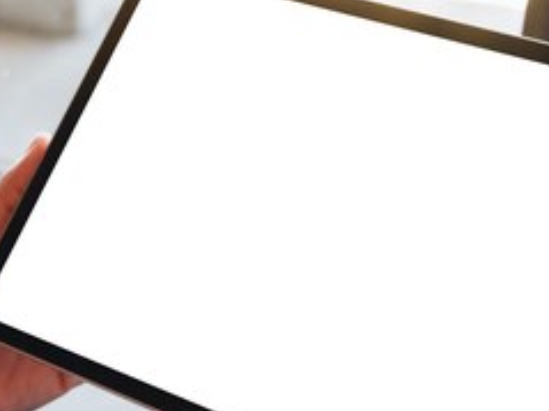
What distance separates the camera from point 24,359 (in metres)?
0.73

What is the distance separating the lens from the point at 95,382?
624mm

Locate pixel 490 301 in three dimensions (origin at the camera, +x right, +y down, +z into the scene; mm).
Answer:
(100, 45, 571)

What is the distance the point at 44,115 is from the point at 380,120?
0.41 meters

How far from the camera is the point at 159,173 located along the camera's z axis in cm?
64

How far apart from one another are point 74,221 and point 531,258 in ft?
0.79

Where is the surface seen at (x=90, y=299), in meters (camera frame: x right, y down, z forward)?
(-0.10, 0.05, 0.64)

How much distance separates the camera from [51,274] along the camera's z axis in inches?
25.6

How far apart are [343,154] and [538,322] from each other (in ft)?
0.41

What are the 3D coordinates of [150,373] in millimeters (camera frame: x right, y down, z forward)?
(-63, 85, 617)

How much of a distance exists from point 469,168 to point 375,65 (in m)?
0.07

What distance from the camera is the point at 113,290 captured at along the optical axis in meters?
0.64

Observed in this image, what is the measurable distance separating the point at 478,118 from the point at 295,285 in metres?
0.12

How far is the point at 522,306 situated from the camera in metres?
0.57

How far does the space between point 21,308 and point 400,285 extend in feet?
0.68

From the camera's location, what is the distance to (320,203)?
1.99 feet

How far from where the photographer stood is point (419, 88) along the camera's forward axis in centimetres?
60

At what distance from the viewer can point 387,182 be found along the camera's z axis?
1.96 feet
